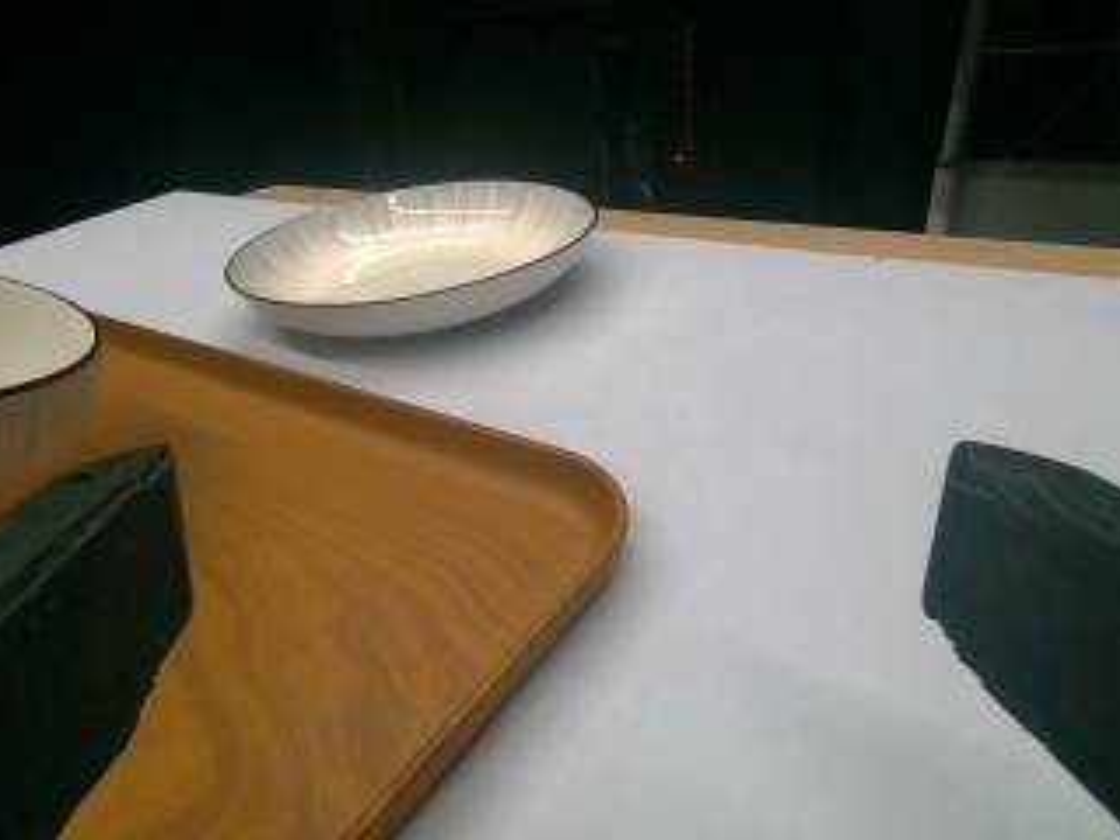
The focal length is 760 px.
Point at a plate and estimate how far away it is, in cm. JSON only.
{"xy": [411, 246], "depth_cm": 43.5}
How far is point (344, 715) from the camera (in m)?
0.165
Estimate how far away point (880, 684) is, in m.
0.159
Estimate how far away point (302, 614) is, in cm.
19.4
